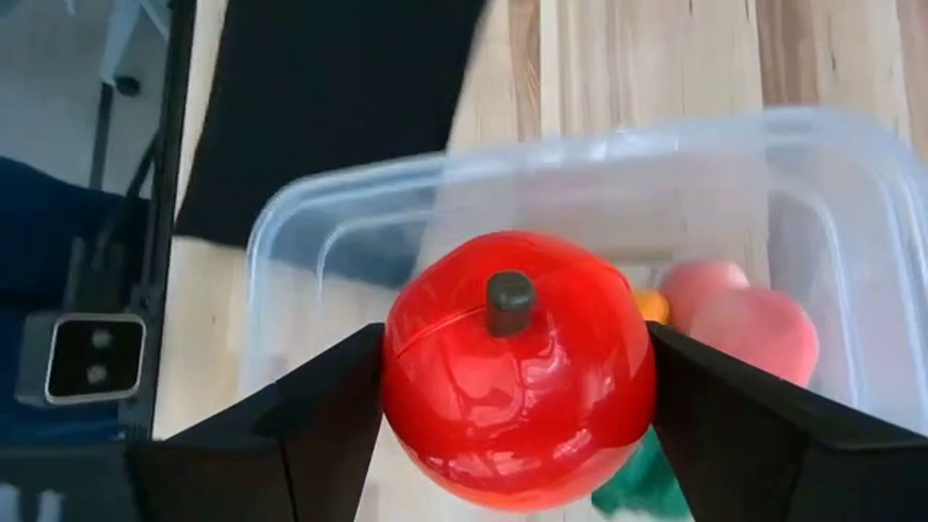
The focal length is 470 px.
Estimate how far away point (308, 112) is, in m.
0.249
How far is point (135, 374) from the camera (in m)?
0.259
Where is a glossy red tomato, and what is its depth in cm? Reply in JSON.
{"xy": [519, 382], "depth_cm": 7.9}
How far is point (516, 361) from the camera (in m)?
0.080
